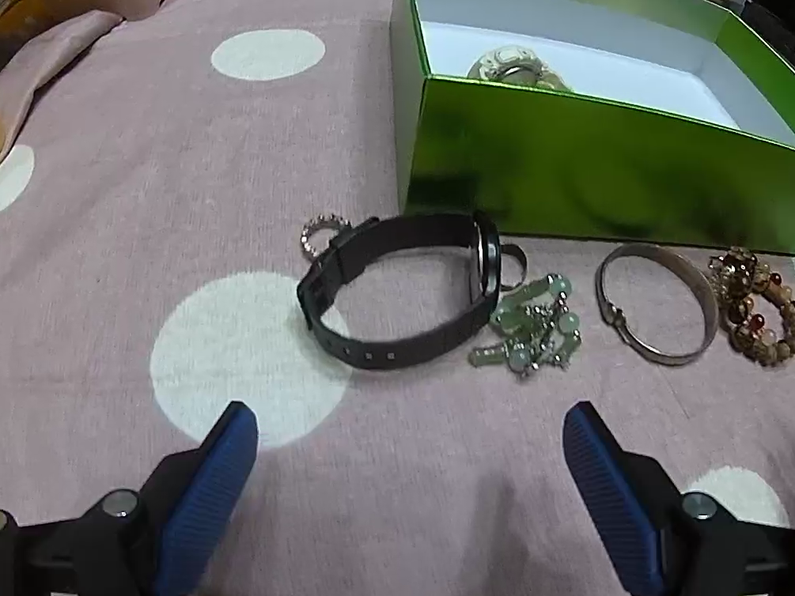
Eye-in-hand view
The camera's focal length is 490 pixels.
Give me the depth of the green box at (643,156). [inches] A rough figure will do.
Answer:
7 inches
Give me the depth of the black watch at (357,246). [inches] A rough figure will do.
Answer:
7 inches
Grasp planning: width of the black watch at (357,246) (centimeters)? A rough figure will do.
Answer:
6 centimeters
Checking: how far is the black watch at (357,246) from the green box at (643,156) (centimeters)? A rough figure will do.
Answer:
11 centimeters
